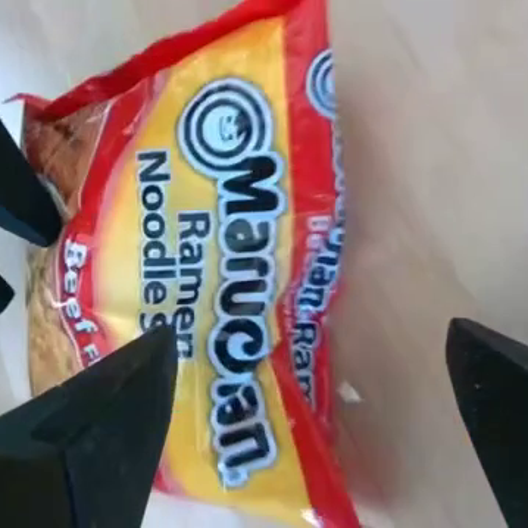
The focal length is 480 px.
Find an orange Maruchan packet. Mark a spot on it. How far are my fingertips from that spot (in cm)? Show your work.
Where the fingertips would meet: at (309, 344), depth ~ 10.9 cm
Orange Maruchan packet: at (184, 147), depth ~ 11.7 cm
Ahead = object depth - fingertip depth = 11.7 - 10.9 = 0.8 cm
Right of the fingertips ~ -3.0 cm
Down from the fingertips ~ -4.7 cm
Total distance = sqrt(ahead**2 + right**2 + down**2) = sqrt(0.8**2 + (-3.0)**2 + (-4.7)**2) = 5.6 cm
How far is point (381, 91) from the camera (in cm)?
12.7
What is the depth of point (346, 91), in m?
0.133
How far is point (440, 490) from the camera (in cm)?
11.8
